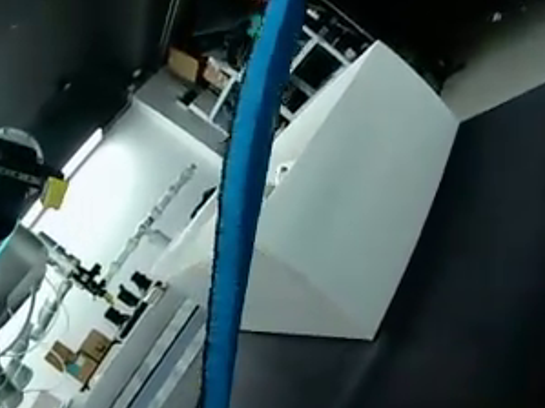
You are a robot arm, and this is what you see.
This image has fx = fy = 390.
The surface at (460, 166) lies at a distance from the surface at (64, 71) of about 5.0 m.
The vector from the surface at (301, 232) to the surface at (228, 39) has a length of 3.6 m.
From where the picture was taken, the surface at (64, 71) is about 4.2 m away.
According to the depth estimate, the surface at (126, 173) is 4.6 m from the camera.
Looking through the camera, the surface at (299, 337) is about 0.4 m away.
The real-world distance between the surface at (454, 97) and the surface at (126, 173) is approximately 3.8 m.
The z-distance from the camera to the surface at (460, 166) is 0.4 m.
